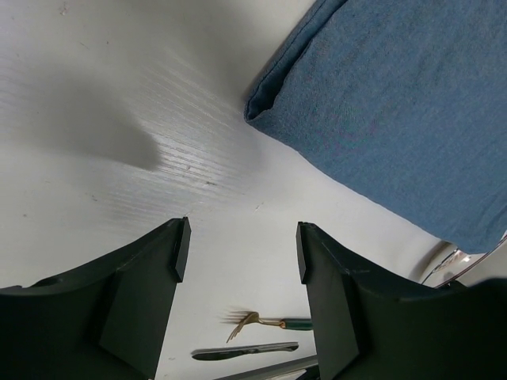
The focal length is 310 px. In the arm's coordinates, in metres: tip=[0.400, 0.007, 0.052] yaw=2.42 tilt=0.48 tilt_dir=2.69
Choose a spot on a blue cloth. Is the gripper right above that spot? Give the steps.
Blue cloth: pixel (386, 91)
Where the gripper would land: (211, 179)
Error right in the picture ≈ 0.104 m
Error up in the picture ≈ 0.036 m
Picture right, in the arm's axes = (cos(yaw), sin(yaw)) = (cos(2.42), sin(2.42)) = (-0.751, 0.661)
Picture up, in the arm's axes = (-sin(yaw), cos(yaw)) = (-0.661, -0.751)
Move = error right · picture right + error up · picture up = 0.104 · (-0.751, 0.661) + 0.036 · (-0.661, -0.751) = (-0.102, 0.042) m
Target = tip + move = (0.400, 0.007) + (-0.102, 0.042) = (0.298, 0.049) m
Length of the move = √((-0.102)² + 0.042²) = 0.110 m
Lined up (within 0.02 m)? 0.110 ≥ 0.02, so no
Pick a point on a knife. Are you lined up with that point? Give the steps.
Knife: pixel (210, 354)
Where the gripper would land: (211, 179)
Error right in the picture ≈ -0.023 m
Error up in the picture ≈ -0.255 m
Picture right, in the arm's axes = (cos(yaw), sin(yaw)) = (cos(2.42), sin(2.42)) = (-0.751, 0.661)
Picture up, in the arm's axes = (-sin(yaw), cos(yaw)) = (-0.661, -0.751)
Move = error right · picture right + error up · picture up = -0.023 · (-0.751, 0.661) + (-0.255) · (-0.661, -0.751) = (0.186, 0.176) m
Target = tip + move = (0.400, 0.007) + (0.186, 0.176) = (0.586, 0.183) m
Length of the move = √(0.186² + 0.176²) = 0.256 m
Lined up (within 0.02 m)? 0.256 ≥ 0.02, so no
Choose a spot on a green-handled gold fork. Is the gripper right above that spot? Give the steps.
Green-handled gold fork: pixel (242, 318)
Where the gripper would land: (211, 179)
Error right in the picture ≈ 0.017 m
Error up in the picture ≈ -0.206 m
Picture right, in the arm's axes = (cos(yaw), sin(yaw)) = (cos(2.42), sin(2.42)) = (-0.751, 0.661)
Picture up, in the arm's axes = (-sin(yaw), cos(yaw)) = (-0.661, -0.751)
Move = error right · picture right + error up · picture up = 0.017 · (-0.751, 0.661) + (-0.206) · (-0.661, -0.751) = (0.123, 0.166) m
Target = tip + move = (0.400, 0.007) + (0.123, 0.166) = (0.523, 0.173) m
Length of the move = √(0.123² + 0.166²) = 0.207 m
Lined up (within 0.02 m)? 0.207 ≥ 0.02, so no
